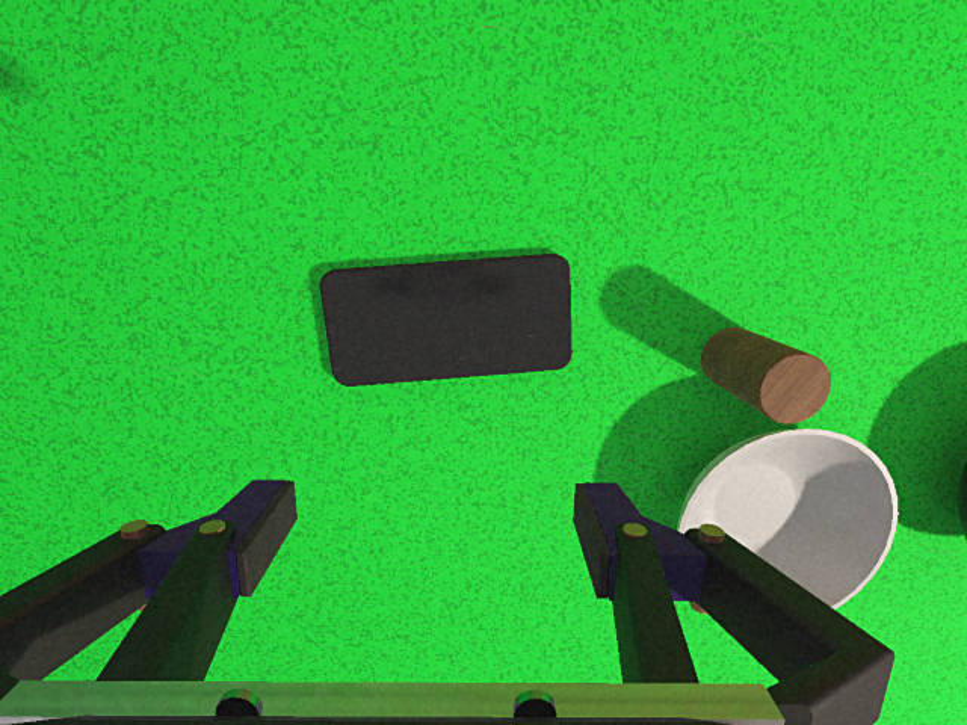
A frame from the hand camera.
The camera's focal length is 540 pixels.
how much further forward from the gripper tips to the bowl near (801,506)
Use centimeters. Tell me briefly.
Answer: 20.8cm along the approach axis.
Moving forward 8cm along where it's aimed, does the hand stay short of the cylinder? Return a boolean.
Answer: True
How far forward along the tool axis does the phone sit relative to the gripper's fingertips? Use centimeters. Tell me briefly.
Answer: The phone is 19.2cm ahead.
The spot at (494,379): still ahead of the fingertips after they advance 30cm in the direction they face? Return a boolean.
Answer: False
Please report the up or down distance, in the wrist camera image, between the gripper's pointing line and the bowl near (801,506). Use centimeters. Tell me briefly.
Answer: Roughly 12.4cm down.
